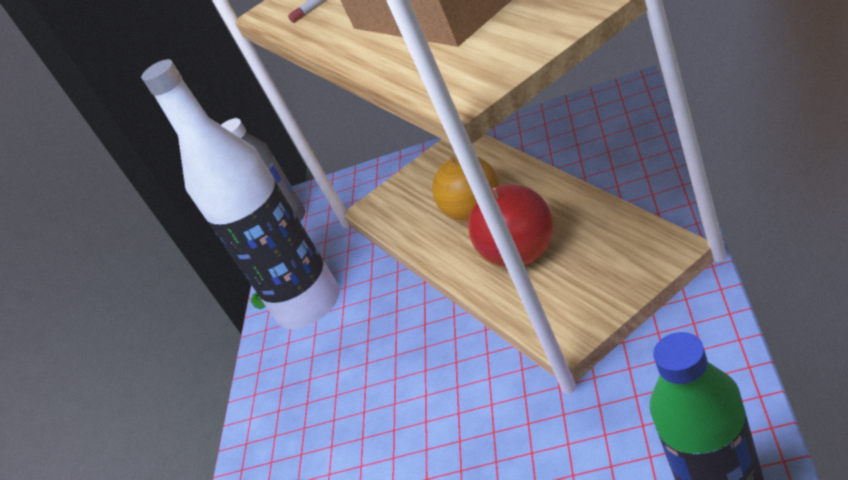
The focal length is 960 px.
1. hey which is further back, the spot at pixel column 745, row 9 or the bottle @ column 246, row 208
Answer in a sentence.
Of the spot at pixel column 745, row 9 and the bottle @ column 246, row 208, the more distant from the viewpoint is the spot at pixel column 745, row 9.
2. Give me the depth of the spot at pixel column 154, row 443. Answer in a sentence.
The camera is separated from the spot at pixel column 154, row 443 by 2.17 metres.
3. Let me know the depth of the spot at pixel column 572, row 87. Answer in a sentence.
The camera sees the spot at pixel column 572, row 87 at a depth of 2.60 metres.
